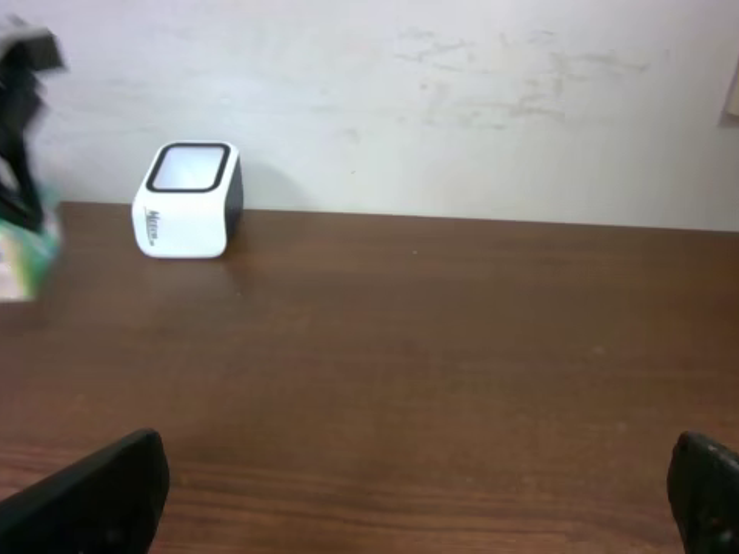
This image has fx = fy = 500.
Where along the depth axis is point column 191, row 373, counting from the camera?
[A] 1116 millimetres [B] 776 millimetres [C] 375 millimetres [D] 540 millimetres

C

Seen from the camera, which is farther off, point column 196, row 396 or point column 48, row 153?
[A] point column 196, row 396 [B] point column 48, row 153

B

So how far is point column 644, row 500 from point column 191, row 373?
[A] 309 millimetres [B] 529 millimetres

A

